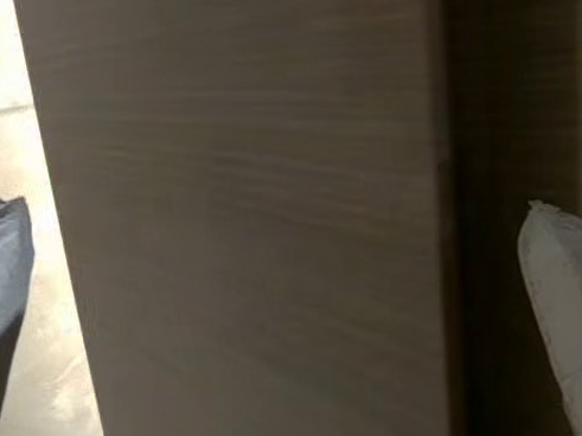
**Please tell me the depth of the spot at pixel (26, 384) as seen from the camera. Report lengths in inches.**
22.3 in

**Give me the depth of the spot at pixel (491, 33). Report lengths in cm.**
14.5 cm

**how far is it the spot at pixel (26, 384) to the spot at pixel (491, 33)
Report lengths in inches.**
20.1 in

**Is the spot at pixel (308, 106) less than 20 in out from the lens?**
yes

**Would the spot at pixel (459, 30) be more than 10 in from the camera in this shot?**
no

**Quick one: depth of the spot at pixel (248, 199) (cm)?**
22.2 cm

